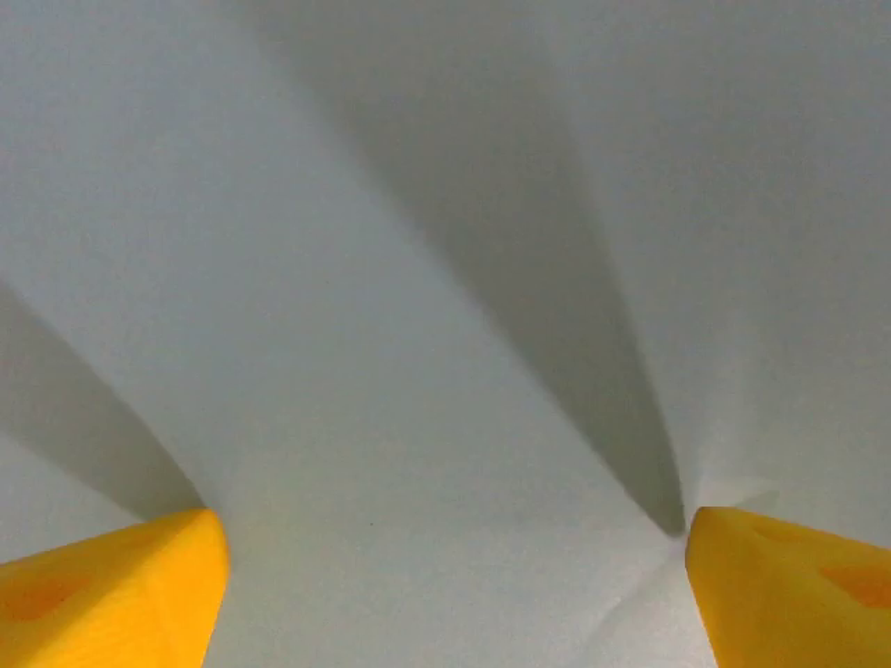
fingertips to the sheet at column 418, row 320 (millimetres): 38
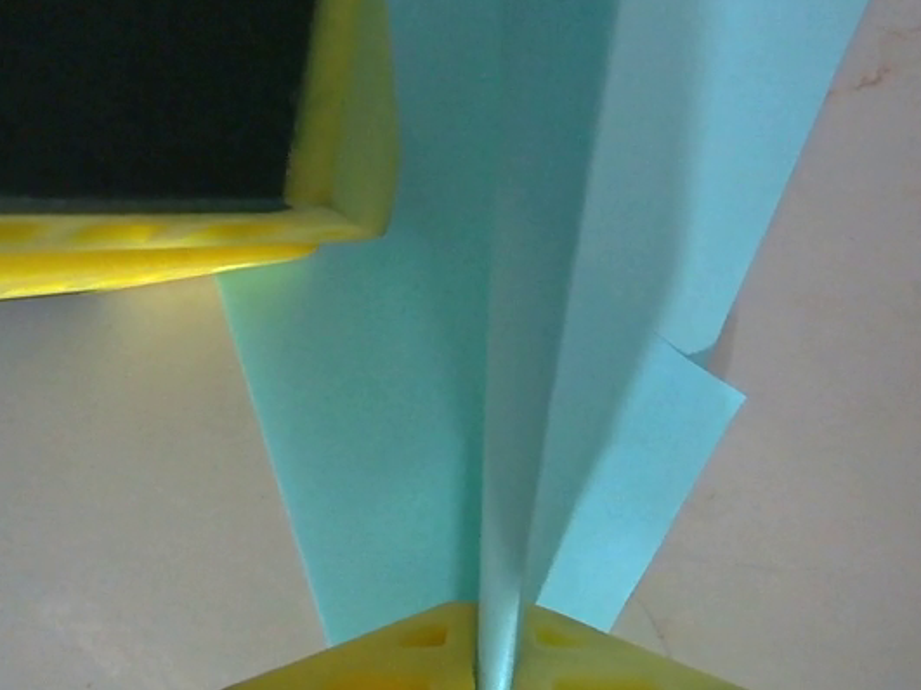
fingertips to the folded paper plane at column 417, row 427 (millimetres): 34
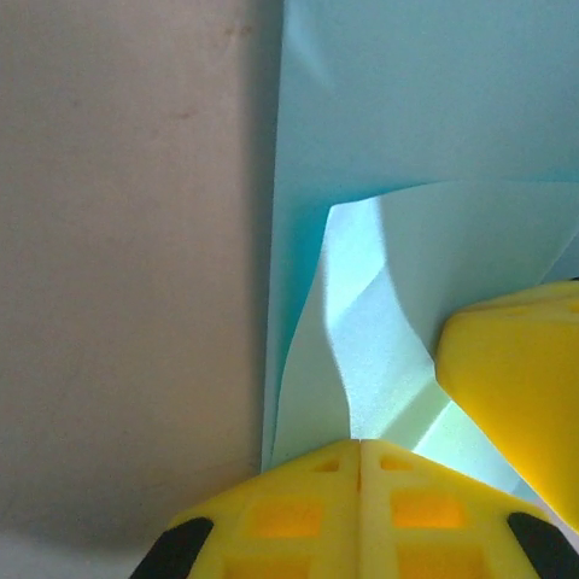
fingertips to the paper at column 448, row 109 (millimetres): 68
